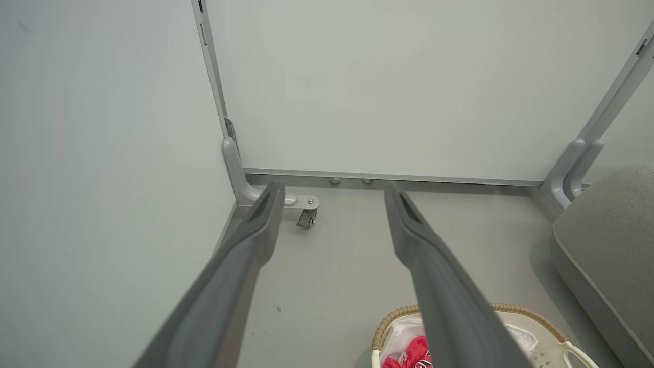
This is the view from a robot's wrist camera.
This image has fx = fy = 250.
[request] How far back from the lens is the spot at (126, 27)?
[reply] 9.8 in
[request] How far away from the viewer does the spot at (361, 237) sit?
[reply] 25.6 in
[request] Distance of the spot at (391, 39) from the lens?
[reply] 20.0 in
